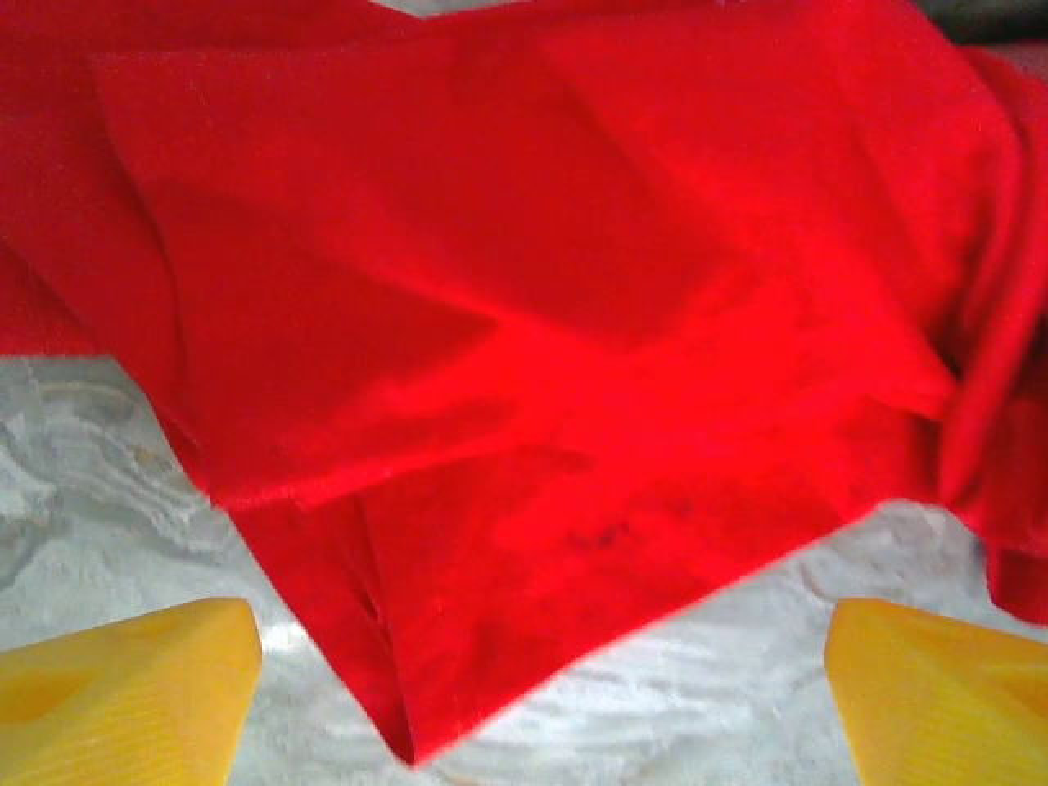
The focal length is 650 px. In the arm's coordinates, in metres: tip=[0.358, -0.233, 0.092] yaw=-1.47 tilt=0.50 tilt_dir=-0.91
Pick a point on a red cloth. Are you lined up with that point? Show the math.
Red cloth: at (541, 315)
Going straight down, the gripper lands at: (424, 496)
Gap right in the image ≈ 0.020 m
Gap up in the image ≈ 0.042 m
Image right, in the arm's axes = (cos(yaw), sin(yaw)) = (cos(-1.47), sin(-1.47)) = (0.101, -0.995)
Image up, in the arm's axes = (-sin(yaw), cos(yaw)) = (0.995, 0.101)
Move = gap right × image right + gap up × image up = 0.020 × (0.101, -0.995) + 0.042 × (0.995, 0.101) = (0.044, -0.016) m
Target = tip + move = (0.358, -0.233) + (0.044, -0.016) = (0.402, -0.249) m
Length of the move = √(0.044² + (-0.016)²) = 0.047 m
Lined up (within 0.02 m)? 0.047 ≥ 0.02, so no
